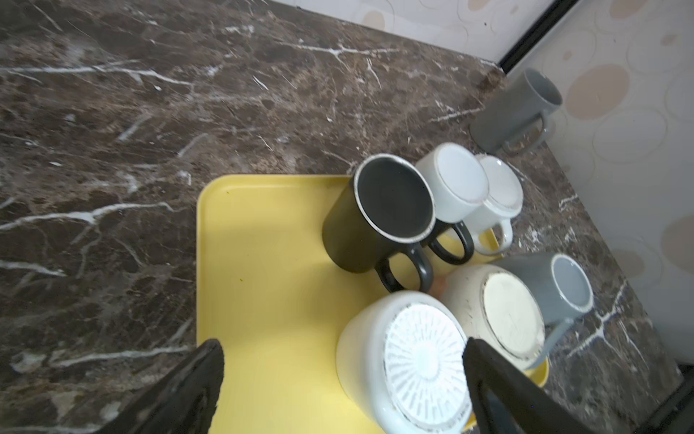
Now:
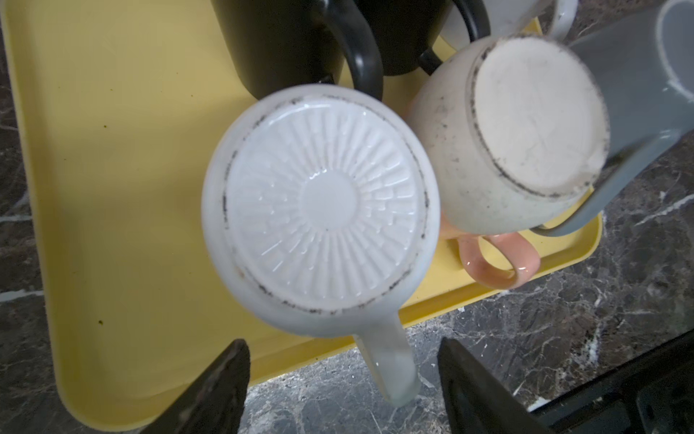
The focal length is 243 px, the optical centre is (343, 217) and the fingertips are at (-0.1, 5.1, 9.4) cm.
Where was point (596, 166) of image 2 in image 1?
[541, 340]
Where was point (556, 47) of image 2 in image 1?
[512, 276]
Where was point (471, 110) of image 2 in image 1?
[484, 312]
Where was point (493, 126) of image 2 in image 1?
[493, 318]
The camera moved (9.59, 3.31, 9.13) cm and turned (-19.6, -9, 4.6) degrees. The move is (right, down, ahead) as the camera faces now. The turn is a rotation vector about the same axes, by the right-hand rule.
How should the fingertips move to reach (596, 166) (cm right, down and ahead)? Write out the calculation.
In image 1: (541, 340)
Lens distortion: small, but non-square pixels can throw off triangulation
Depth ≈ 10.2 cm
Right of the camera ≈ 10.7 cm
Down from the camera ≈ -2.0 cm
From the fingertips = (right, down, depth) − fingertips = (10.7, -2.0, 10.2) − (-0.1, 5.1, 9.4) = (10.8, -7.1, 0.8) cm
Would closing now pinch that exact spot? no
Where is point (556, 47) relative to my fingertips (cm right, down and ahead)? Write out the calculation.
In image 1: (512, 276)
Lens distortion: small, but non-square pixels can throw off triangulation
Depth ≈ 10.4 cm
Right of the camera ≈ 9.1 cm
Down from the camera ≈ -6.8 cm
From the fingertips = (right, down, depth) − fingertips = (9.1, -6.8, 10.4) − (-0.1, 5.1, 9.4) = (9.2, -11.9, 1.0) cm
Would closing now pinch that exact spot? no
